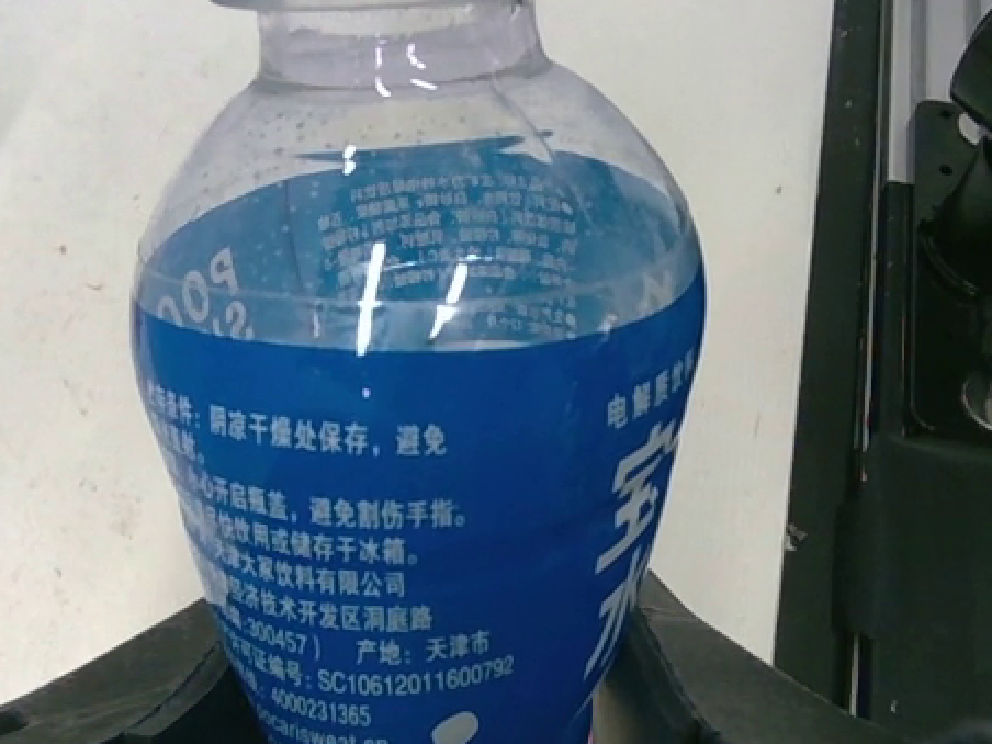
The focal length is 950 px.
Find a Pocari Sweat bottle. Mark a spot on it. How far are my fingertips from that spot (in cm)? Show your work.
Where the fingertips would meet: at (458, 550), depth ≈ 14.9 cm
Pocari Sweat bottle: at (422, 282), depth ≈ 7.2 cm
Forward = object depth - fingertip depth = 7.2 - 14.9 = -7.7 cm
Right of the fingertips ≈ 0.0 cm
Down from the fingertips ≈ -2.9 cm
Distance = √(forward² + right² + down²) = √((-7.7)² + 0.0² + (-2.9)²) = 8.2 cm
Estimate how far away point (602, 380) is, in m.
0.076
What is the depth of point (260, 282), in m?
0.073
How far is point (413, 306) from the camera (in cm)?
7.1
